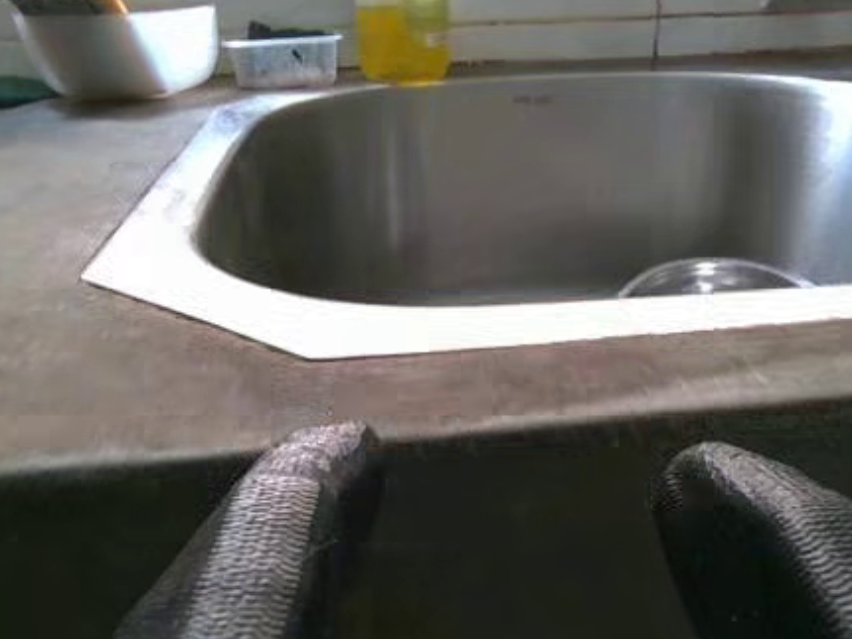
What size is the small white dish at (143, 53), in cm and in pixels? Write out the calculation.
Actual size ≈ 12.0 cm
Opposite edges: (30, 57), (215, 51)
Apparent size = √((215 − 30)² + (57 − 51)²) = 185 px
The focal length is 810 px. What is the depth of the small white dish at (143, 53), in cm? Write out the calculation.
Depth = focal length × actual size ÷ apparent size = 810 × 12.0 ÷ 185 = 52.5 cm
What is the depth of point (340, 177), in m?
0.586
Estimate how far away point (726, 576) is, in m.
0.084
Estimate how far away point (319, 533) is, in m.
0.072
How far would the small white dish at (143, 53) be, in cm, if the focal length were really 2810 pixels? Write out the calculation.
Depth = focal length × actual size ÷ apparent size = 2810 × 12.0 ÷ 185 = 182.3 cm
